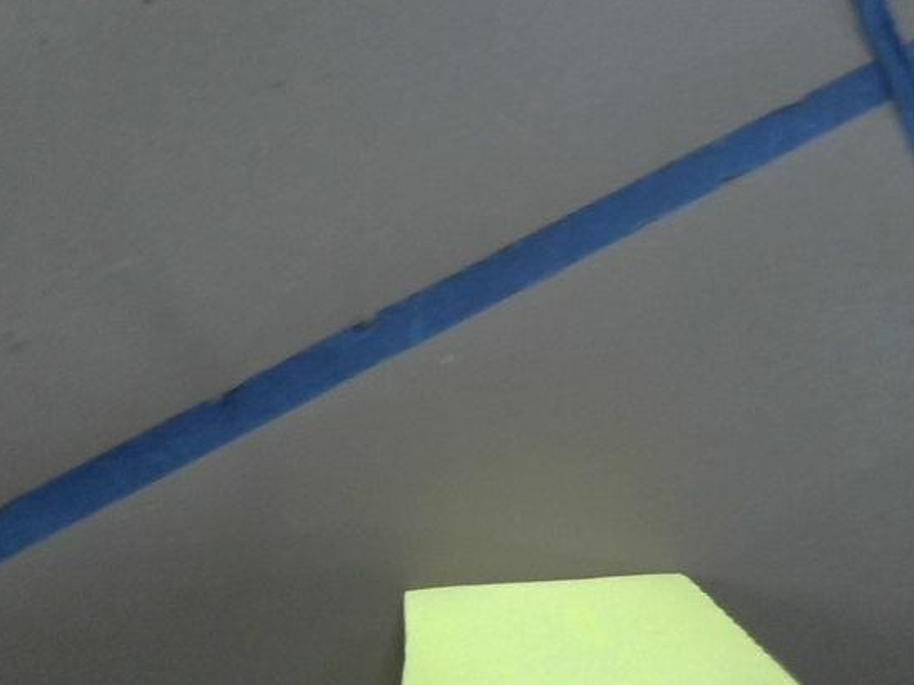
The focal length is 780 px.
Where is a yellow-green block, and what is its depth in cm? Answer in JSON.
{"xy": [606, 650], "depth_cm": 13.3}
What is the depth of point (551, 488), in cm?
17.1
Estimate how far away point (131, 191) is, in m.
0.158
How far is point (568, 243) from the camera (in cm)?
17.2
